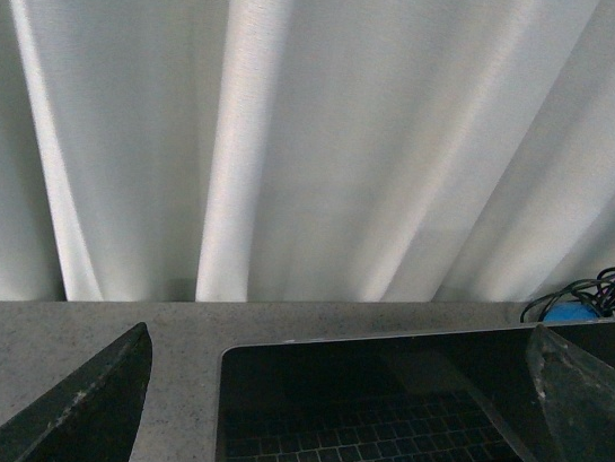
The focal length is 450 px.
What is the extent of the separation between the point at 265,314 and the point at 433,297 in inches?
8.94

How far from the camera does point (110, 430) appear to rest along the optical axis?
0.077 meters

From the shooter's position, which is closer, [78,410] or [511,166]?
[78,410]

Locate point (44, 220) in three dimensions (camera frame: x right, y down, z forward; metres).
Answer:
(-0.248, -0.010, 0.415)

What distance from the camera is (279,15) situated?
282mm

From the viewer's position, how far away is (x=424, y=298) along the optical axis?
56.1 centimetres

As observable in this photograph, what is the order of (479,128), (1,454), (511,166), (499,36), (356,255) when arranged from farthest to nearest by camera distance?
(356,255) > (511,166) > (479,128) > (499,36) > (1,454)

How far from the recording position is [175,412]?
38.6 centimetres

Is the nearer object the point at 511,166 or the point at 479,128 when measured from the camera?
the point at 479,128

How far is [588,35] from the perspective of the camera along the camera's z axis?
1.256 feet

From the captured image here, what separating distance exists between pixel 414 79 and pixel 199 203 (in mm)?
229

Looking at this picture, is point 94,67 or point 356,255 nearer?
point 94,67

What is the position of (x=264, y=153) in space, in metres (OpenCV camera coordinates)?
(-0.034, -0.061, 0.356)

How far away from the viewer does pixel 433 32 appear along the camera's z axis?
0.355m

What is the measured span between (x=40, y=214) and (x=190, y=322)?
0.177m

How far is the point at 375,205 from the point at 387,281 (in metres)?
0.099

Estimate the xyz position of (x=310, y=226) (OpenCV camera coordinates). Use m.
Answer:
(0.003, -0.004, 0.480)

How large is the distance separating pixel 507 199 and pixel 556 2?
0.226 meters

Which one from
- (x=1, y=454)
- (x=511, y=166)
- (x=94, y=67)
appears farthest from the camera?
(x=511, y=166)

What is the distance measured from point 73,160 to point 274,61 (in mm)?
165

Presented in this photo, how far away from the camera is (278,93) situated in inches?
12.66

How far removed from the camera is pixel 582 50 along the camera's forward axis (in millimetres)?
391

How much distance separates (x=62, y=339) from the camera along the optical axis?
419 mm
